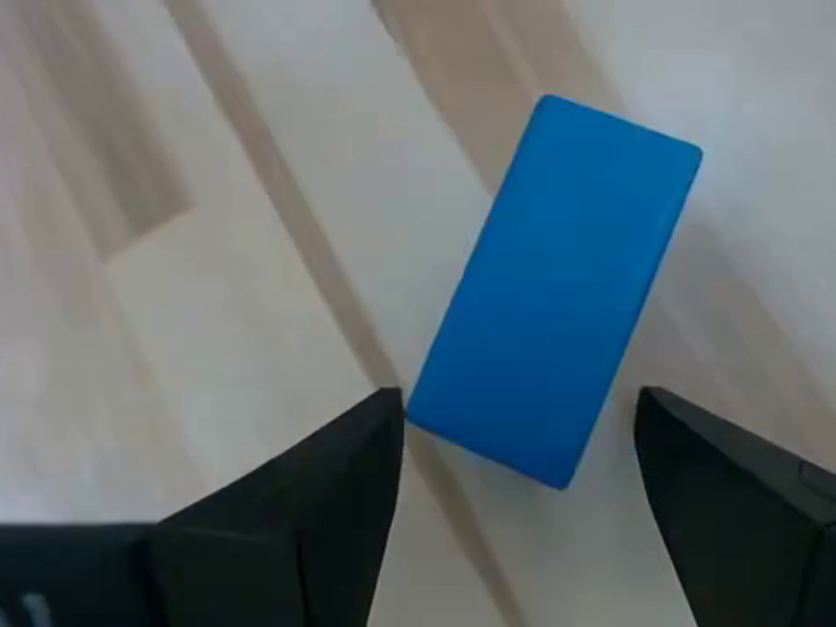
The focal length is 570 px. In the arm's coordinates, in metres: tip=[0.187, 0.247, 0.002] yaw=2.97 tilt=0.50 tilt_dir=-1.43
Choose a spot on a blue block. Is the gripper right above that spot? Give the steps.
Blue block: pixel (559, 288)
Going straight down, the gripper lands at: (525, 412)
Gap right in the image ≈ 0.007 m
Gap up in the image ≈ 0.024 m
Image right, in the arm's axes = (cos(yaw), sin(yaw)) = (cos(2.97), sin(2.97)) = (-0.985, 0.171)
Image up, in the arm's axes = (-sin(yaw), cos(yaw)) = (-0.171, -0.985)
Move = gap right × image right + gap up × image up = 0.007 × (-0.985, 0.171) + 0.024 × (-0.171, -0.985) = (-0.011, -0.022) m
New position = tip + move = (0.187, 0.247) + (-0.011, -0.022) = (0.176, 0.225) m
Length of the move = √((-0.011)² + (-0.022)²) = 0.025 m
Lined up (within 0.02 m)? 0.025 ≥ 0.02, so no
